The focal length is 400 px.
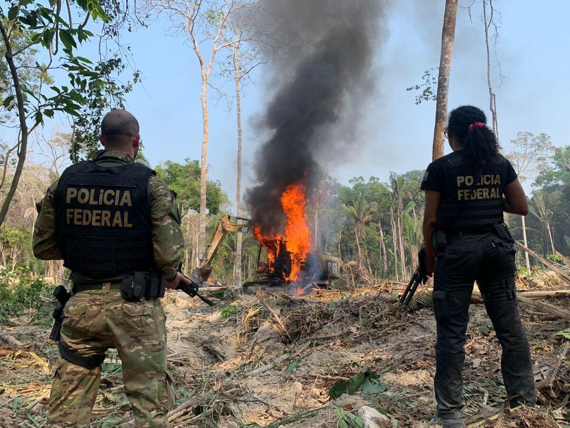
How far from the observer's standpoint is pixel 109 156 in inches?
93.6

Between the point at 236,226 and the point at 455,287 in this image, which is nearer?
the point at 455,287

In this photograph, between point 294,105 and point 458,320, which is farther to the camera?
point 294,105

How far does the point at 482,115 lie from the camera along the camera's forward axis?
9.05ft

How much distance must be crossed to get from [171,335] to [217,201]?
61.4 feet

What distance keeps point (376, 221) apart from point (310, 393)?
127ft

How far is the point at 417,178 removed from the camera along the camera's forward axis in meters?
56.0

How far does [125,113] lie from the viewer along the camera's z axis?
2.43 meters

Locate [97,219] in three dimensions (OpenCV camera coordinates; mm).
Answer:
(-1052, 33, 2215)

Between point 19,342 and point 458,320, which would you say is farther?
point 19,342

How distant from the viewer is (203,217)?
57.6ft

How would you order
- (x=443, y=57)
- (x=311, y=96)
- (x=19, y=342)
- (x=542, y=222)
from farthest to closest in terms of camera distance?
(x=542, y=222)
(x=311, y=96)
(x=443, y=57)
(x=19, y=342)

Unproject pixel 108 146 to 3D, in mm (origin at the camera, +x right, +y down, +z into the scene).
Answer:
(-1088, -416, 2432)

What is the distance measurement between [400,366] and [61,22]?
406 cm

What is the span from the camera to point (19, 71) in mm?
13531

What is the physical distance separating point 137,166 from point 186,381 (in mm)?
2385

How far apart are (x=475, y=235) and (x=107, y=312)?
2.29 metres

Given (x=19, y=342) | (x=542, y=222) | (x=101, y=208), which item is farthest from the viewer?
(x=542, y=222)

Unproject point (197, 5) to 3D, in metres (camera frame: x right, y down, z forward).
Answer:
(-4.02, -9.59, 18.25)

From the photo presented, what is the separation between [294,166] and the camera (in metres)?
15.9

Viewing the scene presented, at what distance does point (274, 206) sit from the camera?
1511 centimetres

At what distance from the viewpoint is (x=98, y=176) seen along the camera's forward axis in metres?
2.24

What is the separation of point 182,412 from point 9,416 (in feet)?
4.10
